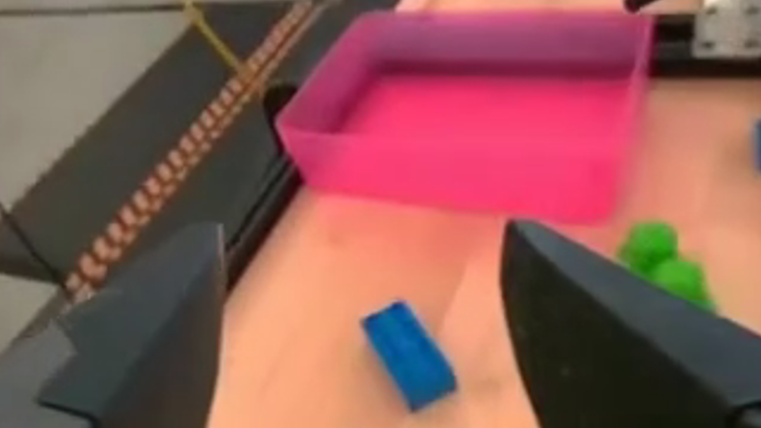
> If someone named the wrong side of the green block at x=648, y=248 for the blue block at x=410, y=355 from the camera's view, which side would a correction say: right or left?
Left.
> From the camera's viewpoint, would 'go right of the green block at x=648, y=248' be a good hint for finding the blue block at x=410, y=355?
No.
